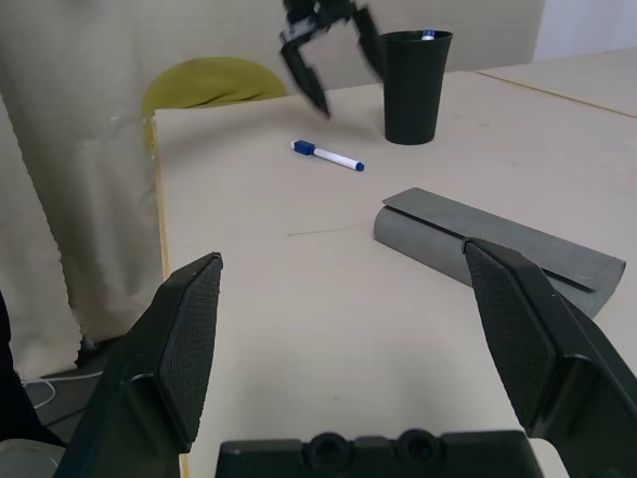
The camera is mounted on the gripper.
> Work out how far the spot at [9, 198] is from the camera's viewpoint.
It's about 93.3 centimeters away.
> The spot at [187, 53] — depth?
I'd estimate 94.9 centimeters.
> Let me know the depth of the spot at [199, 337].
It's 10.6 centimeters away.
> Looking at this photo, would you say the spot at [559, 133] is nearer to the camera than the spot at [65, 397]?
Yes
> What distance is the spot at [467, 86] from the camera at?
About 73.8 centimeters.
